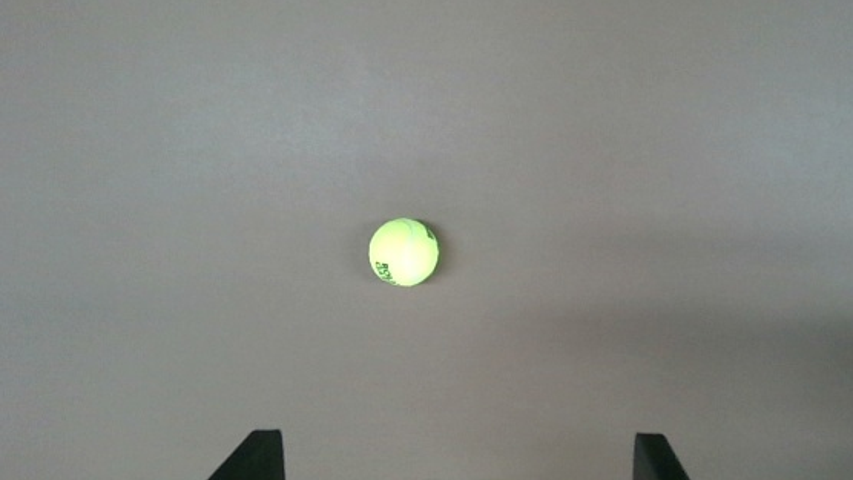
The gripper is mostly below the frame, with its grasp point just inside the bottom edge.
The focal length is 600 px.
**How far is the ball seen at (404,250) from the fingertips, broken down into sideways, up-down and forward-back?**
Left 7.9 cm; up 1.8 cm; forward 41.9 cm.

